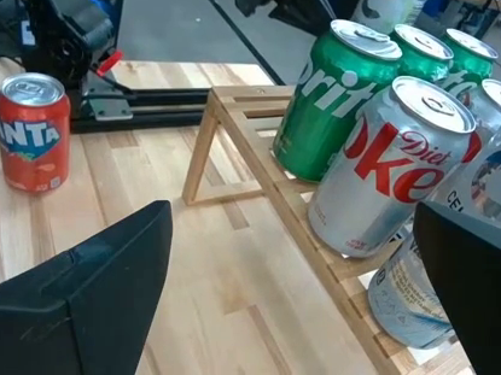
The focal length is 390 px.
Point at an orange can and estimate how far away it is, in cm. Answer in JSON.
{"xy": [31, 99], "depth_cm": 36.7}
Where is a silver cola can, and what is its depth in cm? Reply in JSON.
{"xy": [407, 141], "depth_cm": 21.8}
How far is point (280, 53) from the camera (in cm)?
284.8
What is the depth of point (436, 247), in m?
0.096
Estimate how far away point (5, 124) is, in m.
0.368
